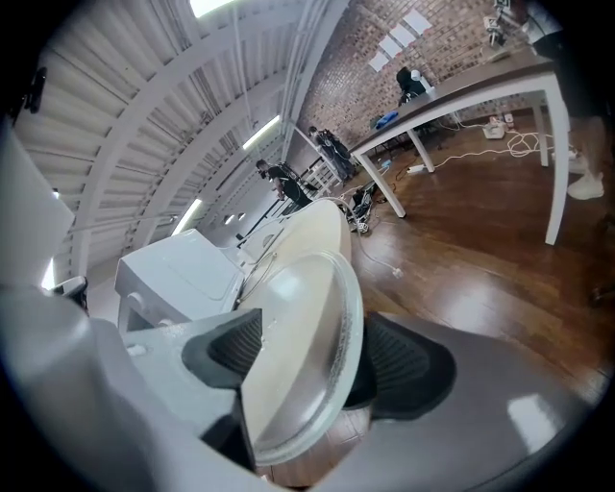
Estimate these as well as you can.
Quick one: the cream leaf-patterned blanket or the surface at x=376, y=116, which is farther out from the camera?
The camera can't see the cream leaf-patterned blanket from here.
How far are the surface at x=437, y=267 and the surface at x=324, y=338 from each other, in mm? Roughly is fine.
Best guess: 860 millimeters.
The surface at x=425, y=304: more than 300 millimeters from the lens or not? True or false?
True.
